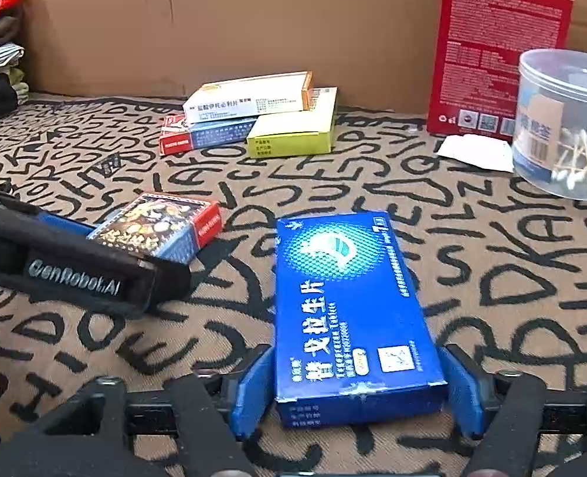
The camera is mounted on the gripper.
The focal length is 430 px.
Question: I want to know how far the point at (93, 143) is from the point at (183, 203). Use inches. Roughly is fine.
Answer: 10 inches

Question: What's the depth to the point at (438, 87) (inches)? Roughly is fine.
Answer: 13 inches

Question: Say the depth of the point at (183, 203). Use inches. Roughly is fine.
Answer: 10 inches

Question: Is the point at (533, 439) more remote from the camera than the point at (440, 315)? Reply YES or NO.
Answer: NO

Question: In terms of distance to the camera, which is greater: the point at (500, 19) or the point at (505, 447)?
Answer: The point at (500, 19)

